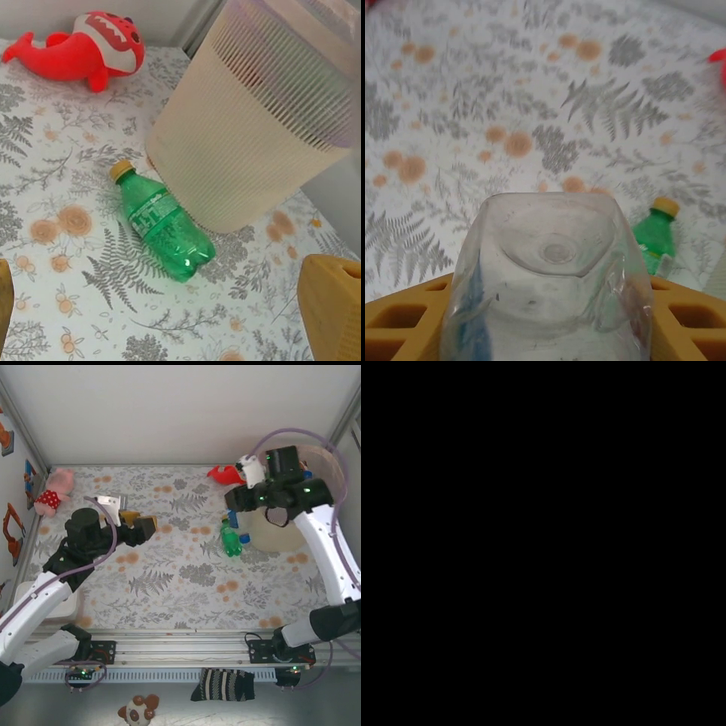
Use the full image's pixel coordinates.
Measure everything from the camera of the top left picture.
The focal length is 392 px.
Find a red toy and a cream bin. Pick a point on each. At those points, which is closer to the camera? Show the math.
Red toy: pixel (77, 47), depth ≈ 58.2 cm
Cream bin: pixel (261, 121), depth ≈ 42.5 cm
Comparison: 42.5 < 58.2
Closer to the camera: cream bin
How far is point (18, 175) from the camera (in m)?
0.46
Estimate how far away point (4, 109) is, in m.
0.51
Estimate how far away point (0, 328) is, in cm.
8.8
